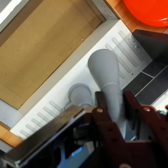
[INFO] deeper object, pixel 81,110 vs the tan sink floor at pixel 39,44: The tan sink floor at pixel 39,44
[INFO] the tan sink floor at pixel 39,44 distance from pixel 99,124: 35.3 centimetres
[INFO] lens-to-pixel 148,58 distance: 36.6 centimetres
[INFO] pixel 117,16 camera range: 33.6 centimetres
[INFO] pixel 8,68 observed depth: 42.0 centimetres
